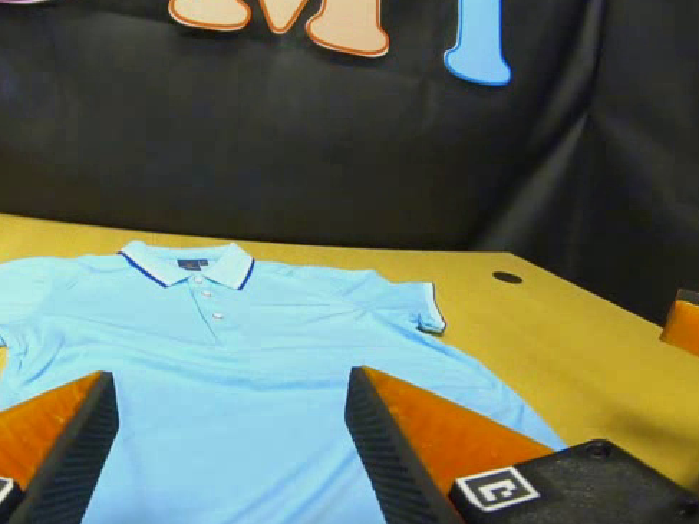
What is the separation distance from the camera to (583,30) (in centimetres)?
73.4

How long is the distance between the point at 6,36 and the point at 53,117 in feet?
0.482

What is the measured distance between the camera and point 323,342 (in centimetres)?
41.9

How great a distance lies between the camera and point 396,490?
10.4cm

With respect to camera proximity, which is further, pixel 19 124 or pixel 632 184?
pixel 632 184

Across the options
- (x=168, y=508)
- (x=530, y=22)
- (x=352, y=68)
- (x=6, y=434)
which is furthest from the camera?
(x=530, y=22)

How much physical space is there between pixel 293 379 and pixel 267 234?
1.219ft

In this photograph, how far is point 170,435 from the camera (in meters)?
0.253

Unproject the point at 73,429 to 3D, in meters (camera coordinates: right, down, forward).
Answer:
(-0.067, 0.054, 0.098)

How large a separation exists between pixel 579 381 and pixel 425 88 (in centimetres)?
52.3

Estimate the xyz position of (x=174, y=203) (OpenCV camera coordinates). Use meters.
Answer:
(-0.241, -0.089, 0.595)

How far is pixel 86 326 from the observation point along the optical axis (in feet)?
1.103

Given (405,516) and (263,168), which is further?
(263,168)

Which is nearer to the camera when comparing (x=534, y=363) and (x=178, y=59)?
(x=534, y=363)

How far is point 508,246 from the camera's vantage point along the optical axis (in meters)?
0.850

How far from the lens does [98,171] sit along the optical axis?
0.531 meters

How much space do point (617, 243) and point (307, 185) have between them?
0.581 metres

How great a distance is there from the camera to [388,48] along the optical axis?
0.615 metres

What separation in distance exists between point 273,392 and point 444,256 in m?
0.486

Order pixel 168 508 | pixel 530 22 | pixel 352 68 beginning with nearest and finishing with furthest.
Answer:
1. pixel 168 508
2. pixel 352 68
3. pixel 530 22

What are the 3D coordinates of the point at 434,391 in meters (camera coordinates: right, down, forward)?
(0.073, 0.120, 0.361)

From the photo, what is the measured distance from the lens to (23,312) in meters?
0.320

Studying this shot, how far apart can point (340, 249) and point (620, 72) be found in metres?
0.653
